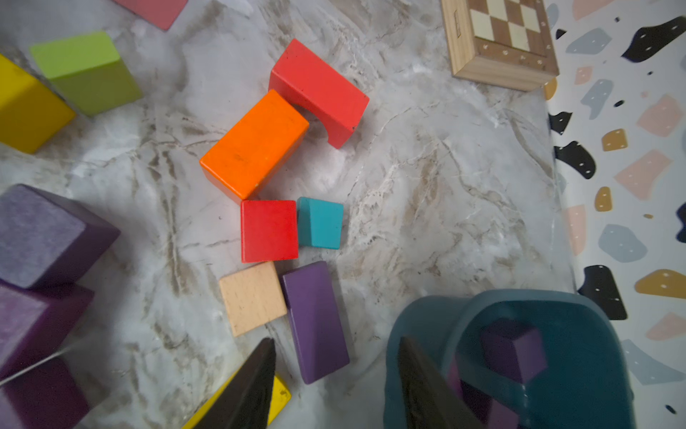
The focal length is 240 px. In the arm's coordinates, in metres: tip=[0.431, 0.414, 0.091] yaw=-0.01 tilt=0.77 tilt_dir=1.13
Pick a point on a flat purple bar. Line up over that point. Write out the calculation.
Flat purple bar: pixel (316, 319)
Going straight down, the gripper lands at: (305, 323)
Error right in the picture ≈ 0.007 m
Error up in the picture ≈ 0.001 m
Picture right, in the arm's axes = (cos(yaw), sin(yaw)) = (cos(-0.01), sin(-0.01)) = (1.000, -0.010)
Picture up, in the arm's axes = (-sin(yaw), cos(yaw)) = (0.010, 1.000)
Move = error right × picture right + error up × picture up = 0.007 × (1.000, -0.010) + 0.001 × (0.010, 1.000) = (0.007, 0.001) m
New position = tip + move = (0.431, 0.414) + (0.007, 0.001) = (0.438, 0.415) m
Distance to move = √(0.007² + 0.001²) = 0.007 m
Lined up to begin with (within 0.02 m)? 0.007 < 0.02, so yes
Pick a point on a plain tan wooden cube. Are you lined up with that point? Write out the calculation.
Plain tan wooden cube: pixel (253, 297)
Going straight down, the gripper lands at: (305, 323)
Error right in the picture ≈ -0.031 m
Error up in the picture ≈ 0.015 m
Picture right, in the arm's axes = (cos(yaw), sin(yaw)) = (cos(-0.01), sin(-0.01)) = (1.000, -0.010)
Picture up, in the arm's axes = (-sin(yaw), cos(yaw)) = (0.010, 1.000)
Move = error right × picture right + error up × picture up = -0.031 × (1.000, -0.010) + 0.015 × (0.010, 1.000) = (-0.031, 0.015) m
New position = tip + move = (0.431, 0.414) + (-0.031, 0.015) = (0.400, 0.429) m
Distance to move = √((-0.031)² + 0.015²) = 0.034 m
Lined up (within 0.02 m)? 0.034 ≥ 0.02, so no
